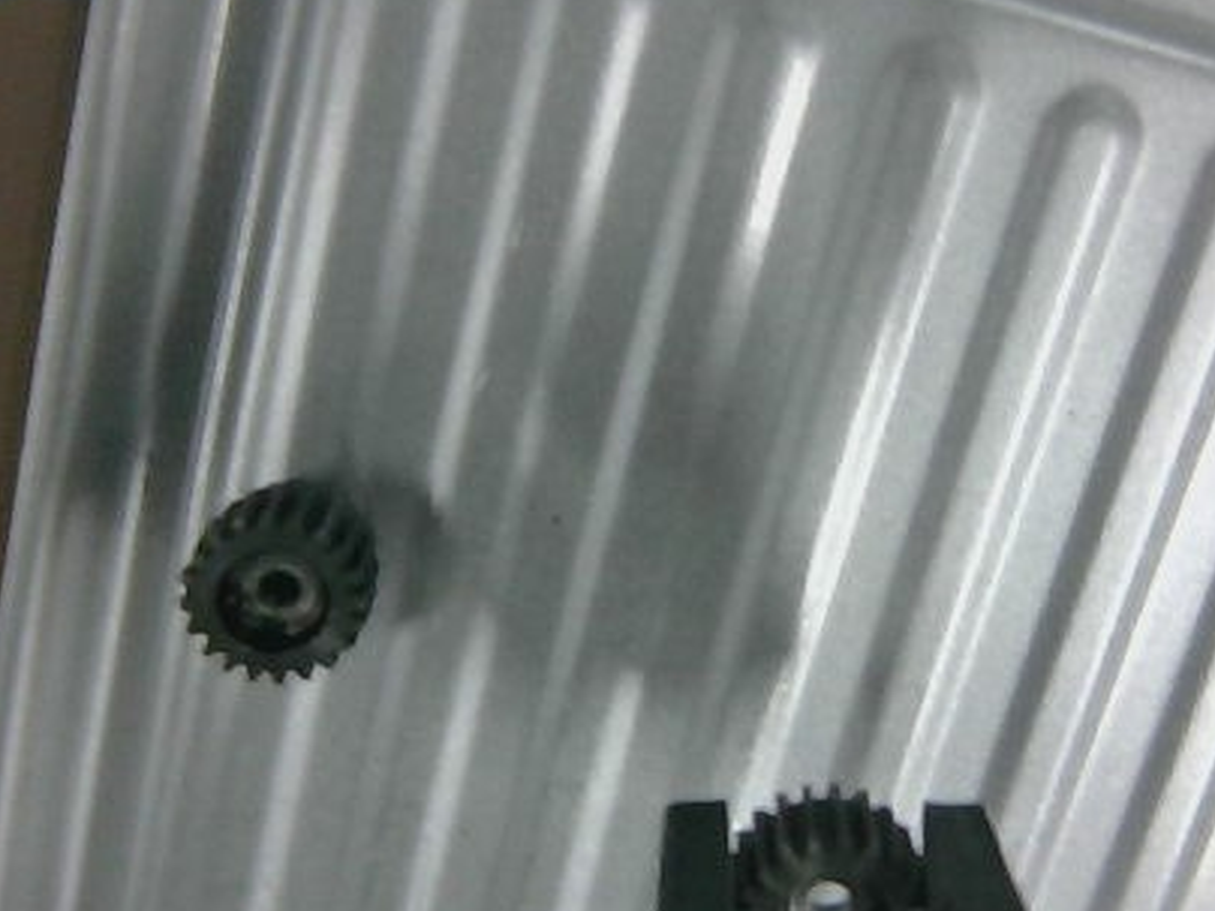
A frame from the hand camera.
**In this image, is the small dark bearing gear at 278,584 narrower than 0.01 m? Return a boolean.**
False

